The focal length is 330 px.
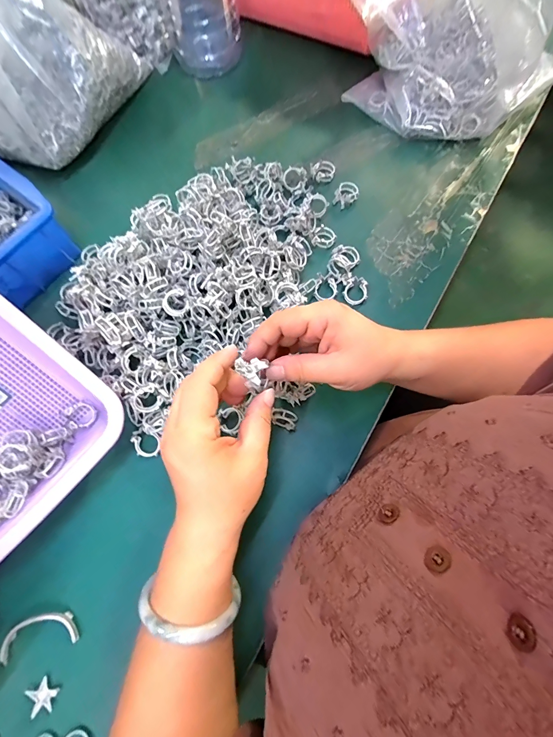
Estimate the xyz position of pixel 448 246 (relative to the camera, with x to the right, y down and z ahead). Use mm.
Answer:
(198, -141, 375)

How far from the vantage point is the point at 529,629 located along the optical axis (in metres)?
0.14

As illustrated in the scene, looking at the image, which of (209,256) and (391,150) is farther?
(391,150)

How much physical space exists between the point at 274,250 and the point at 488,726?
1.142 feet

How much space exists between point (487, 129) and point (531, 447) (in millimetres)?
426

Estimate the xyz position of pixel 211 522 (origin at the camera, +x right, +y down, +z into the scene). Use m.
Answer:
(-0.040, 0.096, 0.202)

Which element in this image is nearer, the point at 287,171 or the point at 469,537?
the point at 469,537

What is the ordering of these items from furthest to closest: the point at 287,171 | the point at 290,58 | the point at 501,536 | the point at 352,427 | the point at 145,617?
1. the point at 290,58
2. the point at 287,171
3. the point at 352,427
4. the point at 145,617
5. the point at 501,536

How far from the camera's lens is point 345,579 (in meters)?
0.20

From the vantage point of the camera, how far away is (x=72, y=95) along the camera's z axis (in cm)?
38.4

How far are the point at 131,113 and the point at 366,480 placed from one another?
563 millimetres

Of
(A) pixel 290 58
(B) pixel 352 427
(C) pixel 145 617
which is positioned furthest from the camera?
(A) pixel 290 58

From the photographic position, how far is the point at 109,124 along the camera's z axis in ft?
1.48

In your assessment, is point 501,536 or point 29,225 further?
point 29,225

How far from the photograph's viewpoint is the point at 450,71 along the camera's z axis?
0.38 meters

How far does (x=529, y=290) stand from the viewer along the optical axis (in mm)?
1180

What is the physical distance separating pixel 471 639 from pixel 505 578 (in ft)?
0.10

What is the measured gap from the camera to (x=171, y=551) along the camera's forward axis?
0.713ft

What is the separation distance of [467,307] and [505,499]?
4.295 ft

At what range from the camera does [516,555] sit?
16.0 centimetres

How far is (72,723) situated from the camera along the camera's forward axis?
0.863 feet

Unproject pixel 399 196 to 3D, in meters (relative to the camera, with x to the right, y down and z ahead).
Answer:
(0.152, -0.213, 0.402)

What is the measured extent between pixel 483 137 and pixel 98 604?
0.67 m
